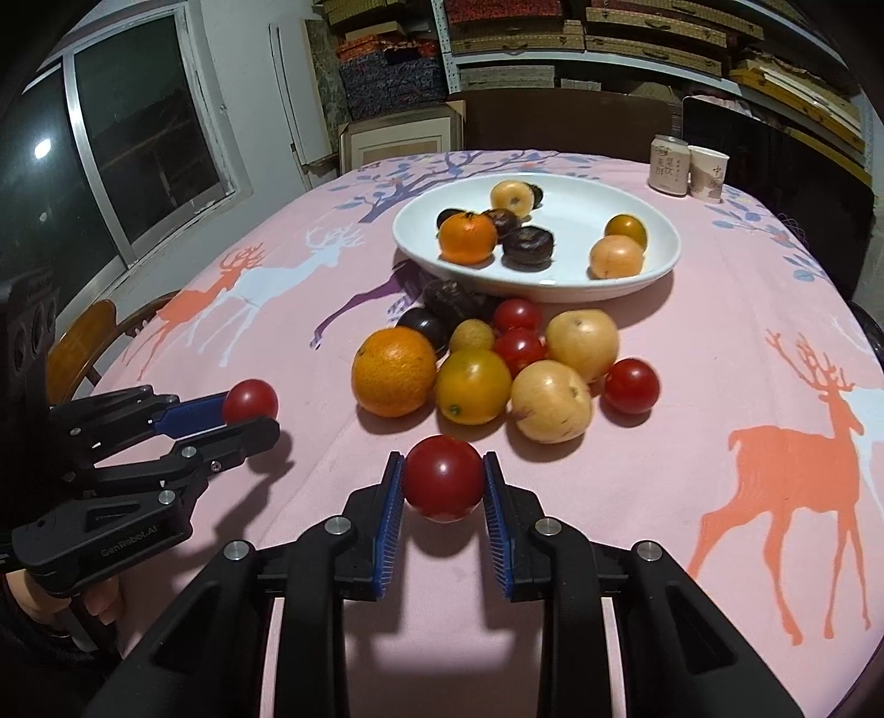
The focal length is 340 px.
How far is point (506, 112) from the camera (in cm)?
102.8
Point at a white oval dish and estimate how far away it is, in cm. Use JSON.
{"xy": [575, 210], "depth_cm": 31.9}
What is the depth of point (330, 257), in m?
0.34
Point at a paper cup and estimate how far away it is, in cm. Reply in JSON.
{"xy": [701, 190], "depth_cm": 34.9}
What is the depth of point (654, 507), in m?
0.12
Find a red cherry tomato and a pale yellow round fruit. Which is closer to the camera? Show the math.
Red cherry tomato: pixel (443, 474), depth ≈ 10.8 cm
Pale yellow round fruit: pixel (551, 397), depth ≈ 13.9 cm
Depths: 10.8 < 13.9
Answer: red cherry tomato
